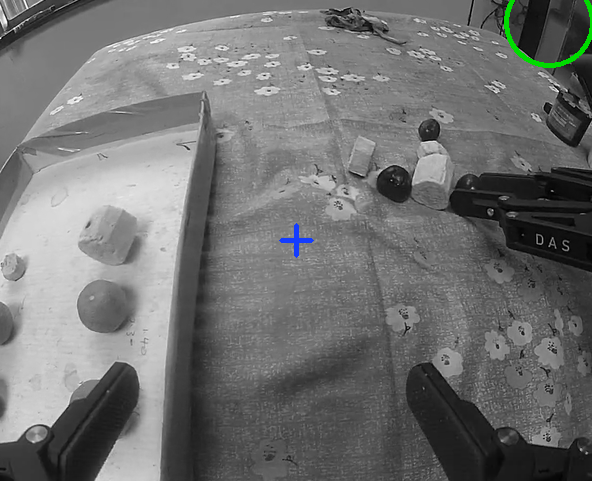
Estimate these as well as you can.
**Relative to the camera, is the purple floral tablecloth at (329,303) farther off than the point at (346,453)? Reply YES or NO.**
YES.

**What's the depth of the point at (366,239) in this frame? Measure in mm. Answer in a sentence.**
From where the picture was taken, the point at (366,239) is about 207 millimeters away.

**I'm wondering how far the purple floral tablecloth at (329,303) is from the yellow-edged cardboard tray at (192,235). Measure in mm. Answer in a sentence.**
Measured in 3D, the distance from the yellow-edged cardboard tray at (192,235) to the purple floral tablecloth at (329,303) is 88 millimeters.

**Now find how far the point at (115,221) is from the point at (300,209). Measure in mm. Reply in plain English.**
Straight-line distance, the point at (300,209) to the point at (115,221): 121 millimeters.

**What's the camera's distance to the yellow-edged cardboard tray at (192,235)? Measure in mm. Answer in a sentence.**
The z-distance from the camera to the yellow-edged cardboard tray at (192,235) is 177 millimeters.

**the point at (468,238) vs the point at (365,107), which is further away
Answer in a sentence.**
Comparing the point at (468,238) with the point at (365,107), the object at greater depth is the point at (365,107).

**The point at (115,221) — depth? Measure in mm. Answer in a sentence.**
The camera is separated from the point at (115,221) by 184 millimeters.

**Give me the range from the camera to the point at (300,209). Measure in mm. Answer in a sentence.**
The point at (300,209) lies at roughly 215 millimeters from the camera.

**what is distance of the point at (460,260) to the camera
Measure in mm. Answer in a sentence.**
From the lens, the point at (460,260) is about 198 millimeters away.

